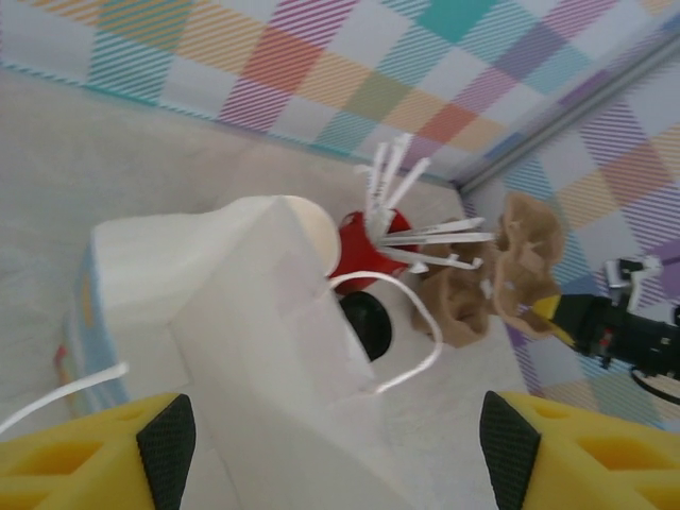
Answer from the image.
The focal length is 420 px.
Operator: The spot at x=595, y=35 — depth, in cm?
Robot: In camera coordinates, the spot at x=595, y=35 has a depth of 64.8 cm.
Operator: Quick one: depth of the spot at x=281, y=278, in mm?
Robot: The camera sees the spot at x=281, y=278 at a depth of 274 mm.
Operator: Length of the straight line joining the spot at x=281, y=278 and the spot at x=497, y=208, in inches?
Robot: Taking depth into account, the spot at x=281, y=278 and the spot at x=497, y=208 are 31.1 in apart.
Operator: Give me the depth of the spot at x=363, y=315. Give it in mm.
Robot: Relative to the camera, the spot at x=363, y=315 sits at a depth of 561 mm.
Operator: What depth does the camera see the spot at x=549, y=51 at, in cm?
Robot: The distance between the lens and the spot at x=549, y=51 is 65.9 cm.
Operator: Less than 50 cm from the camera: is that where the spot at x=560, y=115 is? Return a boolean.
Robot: False
